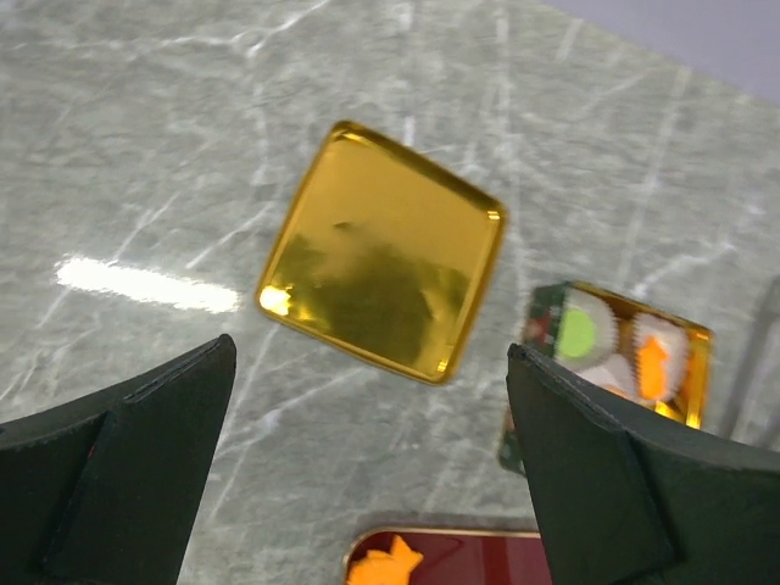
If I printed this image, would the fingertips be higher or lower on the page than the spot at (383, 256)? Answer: lower
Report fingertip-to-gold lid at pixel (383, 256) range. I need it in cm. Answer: 25.7 centimetres
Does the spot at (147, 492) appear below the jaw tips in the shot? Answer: yes
